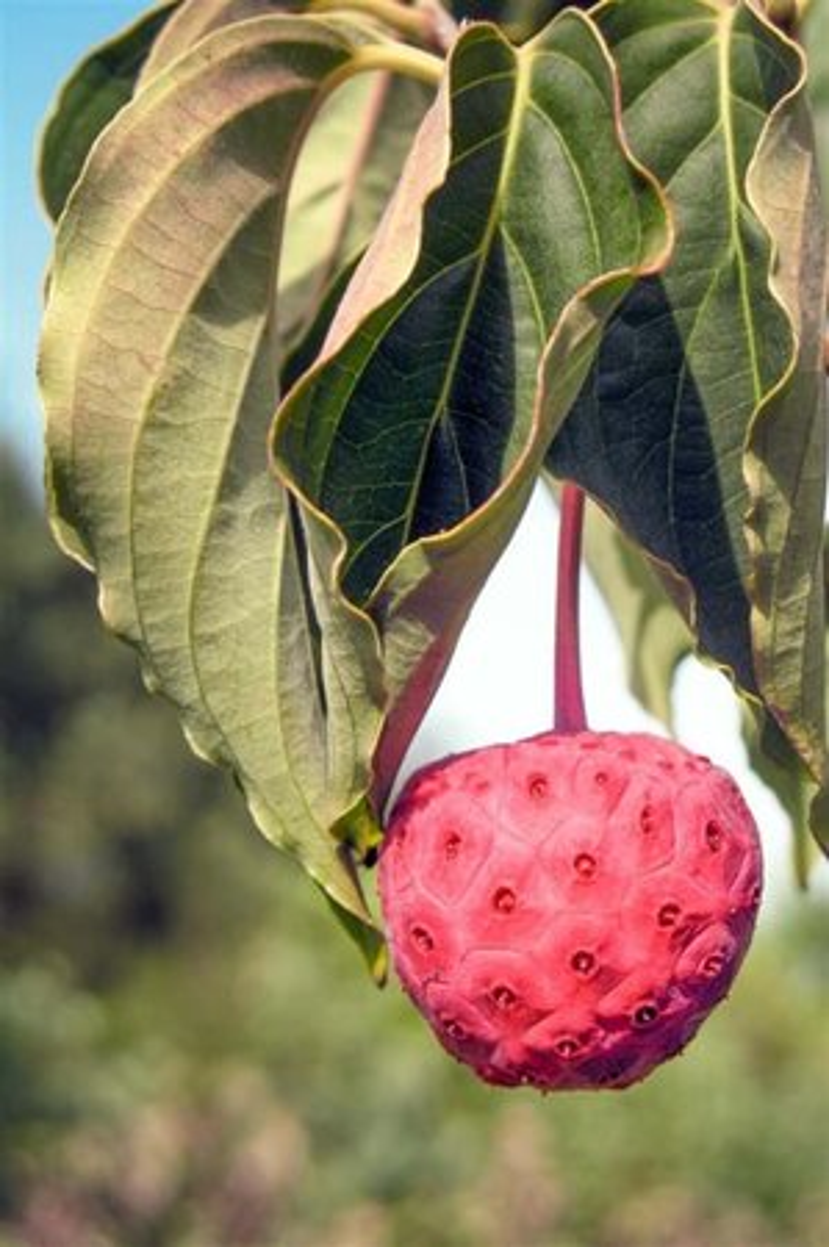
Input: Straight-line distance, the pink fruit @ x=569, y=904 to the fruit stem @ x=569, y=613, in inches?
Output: The actual distance between the pink fruit @ x=569, y=904 and the fruit stem @ x=569, y=613 is close to 1.2 inches.
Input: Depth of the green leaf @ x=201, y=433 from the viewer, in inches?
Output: Along the camera's viewing axis, the green leaf @ x=201, y=433 is 10.4 inches out.
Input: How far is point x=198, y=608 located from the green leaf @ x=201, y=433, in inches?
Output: The distance separating point x=198, y=608 and the green leaf @ x=201, y=433 is roughly 0.5 inches.
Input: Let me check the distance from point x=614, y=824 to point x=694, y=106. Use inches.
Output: Point x=614, y=824 and point x=694, y=106 sit about 1.9 inches from each other.
